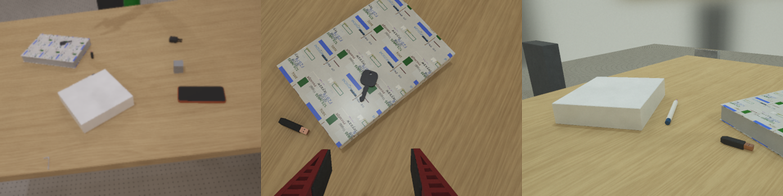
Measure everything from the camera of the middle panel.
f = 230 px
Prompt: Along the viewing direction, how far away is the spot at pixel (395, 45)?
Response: 362 millimeters

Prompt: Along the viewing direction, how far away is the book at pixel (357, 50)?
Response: 356 millimeters

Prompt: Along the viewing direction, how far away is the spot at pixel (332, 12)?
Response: 404 millimeters

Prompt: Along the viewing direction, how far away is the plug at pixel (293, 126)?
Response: 337 millimeters

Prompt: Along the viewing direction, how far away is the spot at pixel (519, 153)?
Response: 359 millimeters

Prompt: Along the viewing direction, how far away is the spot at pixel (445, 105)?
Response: 372 millimeters

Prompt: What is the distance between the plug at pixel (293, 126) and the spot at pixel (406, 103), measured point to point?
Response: 176 millimeters

